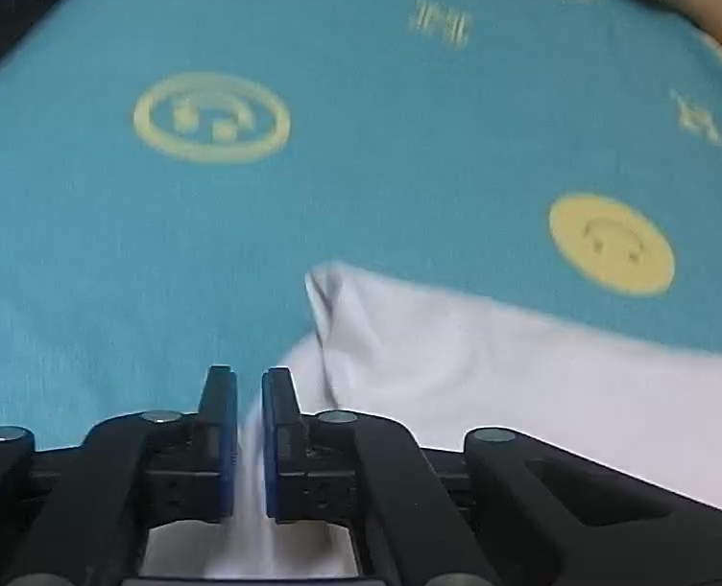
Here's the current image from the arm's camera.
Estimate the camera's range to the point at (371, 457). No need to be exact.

97 millimeters.

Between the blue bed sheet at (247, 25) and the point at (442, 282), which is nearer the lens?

The point at (442, 282).

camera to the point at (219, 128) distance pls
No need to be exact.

334 millimeters.

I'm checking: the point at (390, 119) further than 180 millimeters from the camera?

Yep.

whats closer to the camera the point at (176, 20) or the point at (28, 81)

The point at (28, 81).

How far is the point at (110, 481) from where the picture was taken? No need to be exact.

83 millimeters.

